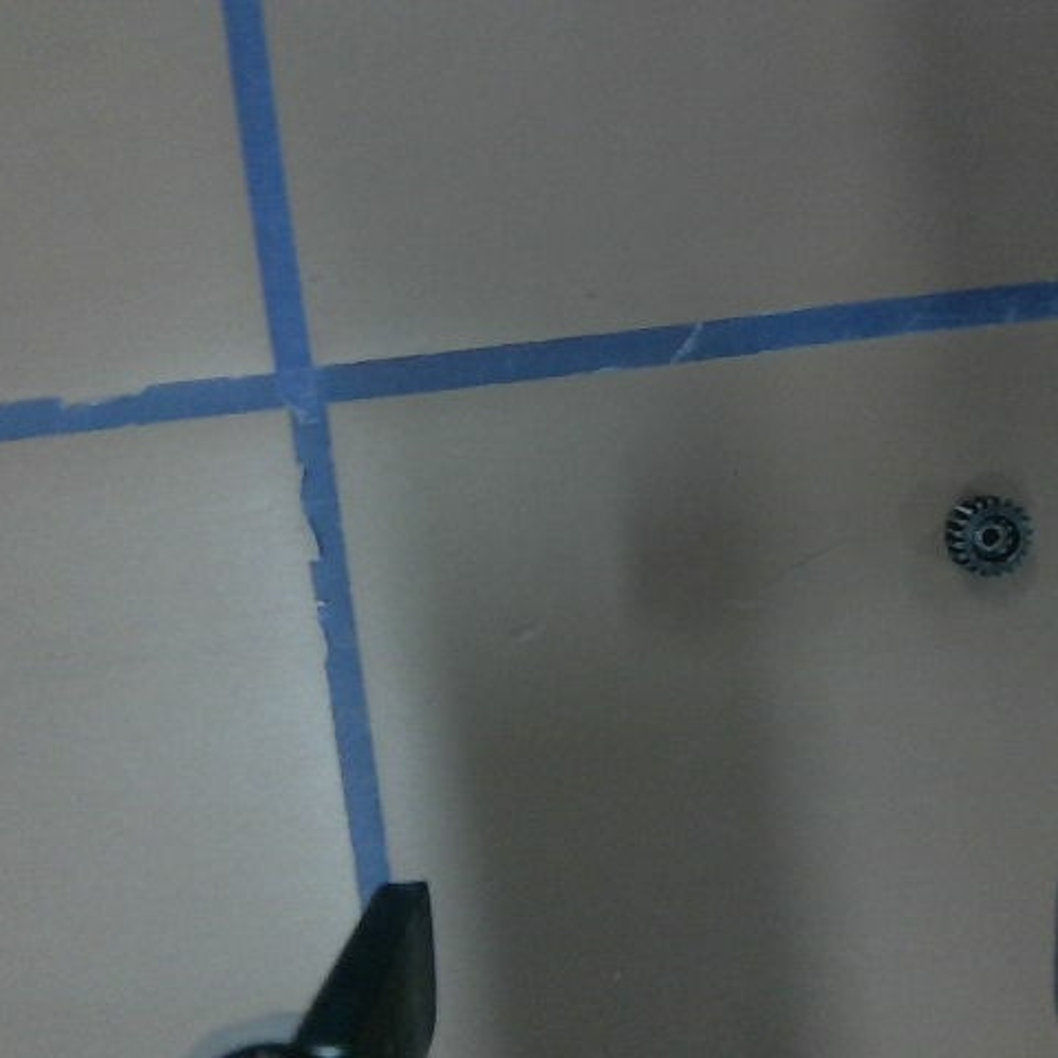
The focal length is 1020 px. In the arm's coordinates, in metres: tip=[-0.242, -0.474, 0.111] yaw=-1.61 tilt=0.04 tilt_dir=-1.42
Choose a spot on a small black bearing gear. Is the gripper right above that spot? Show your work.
Small black bearing gear: pixel (988, 527)
Where the gripper would land: (687, 689)
Offset right in the picture ≈ 0.082 m
Offset up in the picture ≈ 0.044 m
Picture right, in the arm's axes = (cos(yaw), sin(yaw)) = (cos(-1.61), sin(-1.61)) = (-0.039, -0.999)
Picture up, in the arm's axes = (-sin(yaw), cos(yaw)) = (0.999, -0.039)
Move = offset right · picture right + offset up · picture up = 0.082 · (-0.039, -0.999) + 0.044 · (0.999, -0.039) = (0.041, -0.084) m
Goal = tip + move = (-0.242, -0.474) + (0.041, -0.084) = (-0.201, -0.558) m
Length of the move = √(0.041² + (-0.084)²) = 0.093 m
Lined up (within 0.02 m)? 0.093 ≥ 0.02, so no
